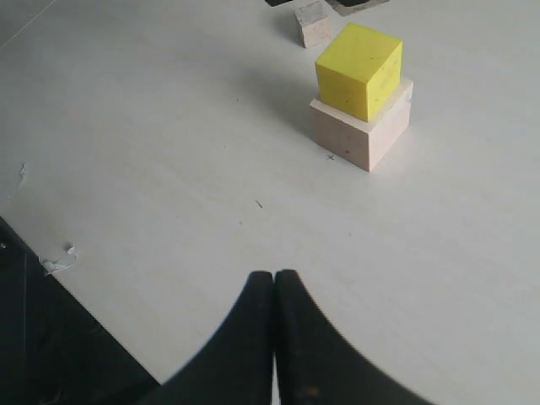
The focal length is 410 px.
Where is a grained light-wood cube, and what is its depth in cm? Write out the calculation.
Pixel: (355, 139)
Endpoints: (316, 140), (409, 120)
Span in the image = √((409 - 316)² + (140 - 120)²) = 95 px
Physical span ≈ 11.1 cm
Distance from the camera = focal length × physical span / span in the image = 410 × 11.1 / 95 = 47.9 cm
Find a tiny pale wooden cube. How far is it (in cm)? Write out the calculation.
Pixel: (312, 18)
Endpoints: (298, 29), (328, 18)
Span in the image = √((328 - 298)² + (29 - 18)²) = 32 px
Physical span ≈ 4.3 cm
Distance from the camera = focal length × physical span / span in the image = 410 × 4.3 / 32 = 55.1 cm
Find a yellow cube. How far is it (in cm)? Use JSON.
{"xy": [359, 69], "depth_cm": 39.0}
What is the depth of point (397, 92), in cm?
44.1
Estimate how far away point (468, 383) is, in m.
0.373
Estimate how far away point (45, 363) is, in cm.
53.6
